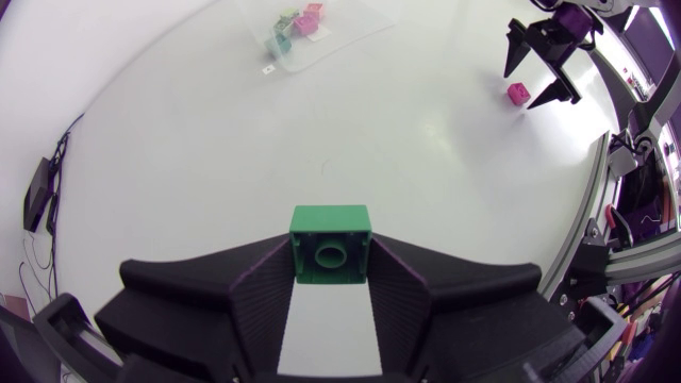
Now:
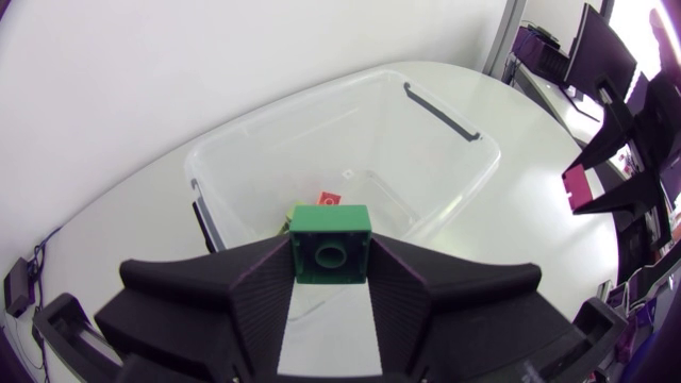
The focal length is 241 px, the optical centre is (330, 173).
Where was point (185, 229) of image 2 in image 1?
[199, 51]
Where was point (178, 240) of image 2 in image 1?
[192, 59]
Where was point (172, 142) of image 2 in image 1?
[189, 12]
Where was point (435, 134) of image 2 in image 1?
out of view
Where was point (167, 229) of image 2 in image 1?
[184, 57]
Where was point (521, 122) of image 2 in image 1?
out of view
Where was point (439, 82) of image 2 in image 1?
out of view
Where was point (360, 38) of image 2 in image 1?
out of view
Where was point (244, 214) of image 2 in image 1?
[246, 8]
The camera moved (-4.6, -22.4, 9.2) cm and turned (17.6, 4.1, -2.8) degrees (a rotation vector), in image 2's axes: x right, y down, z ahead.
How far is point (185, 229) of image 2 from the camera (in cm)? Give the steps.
Same point in image 1: (199, 51)
Lens distortion: too large to triangulate
Depth ≈ 33.6 cm
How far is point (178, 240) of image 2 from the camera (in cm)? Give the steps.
Same point in image 1: (192, 59)
Lens distortion: too large to triangulate
Depth ≈ 32.2 cm
